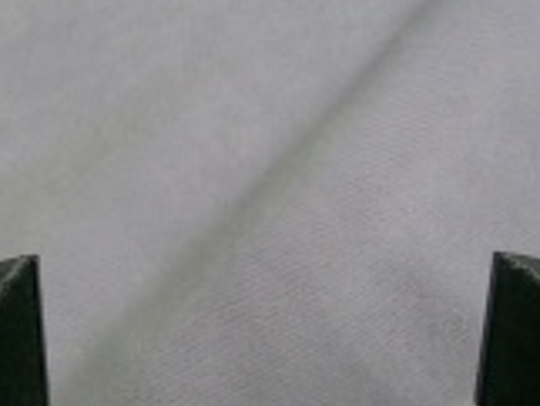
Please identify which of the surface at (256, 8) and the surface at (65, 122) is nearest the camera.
The surface at (65, 122).

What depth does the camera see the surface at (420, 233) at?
16.0cm.

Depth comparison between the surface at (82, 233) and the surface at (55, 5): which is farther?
The surface at (55, 5).

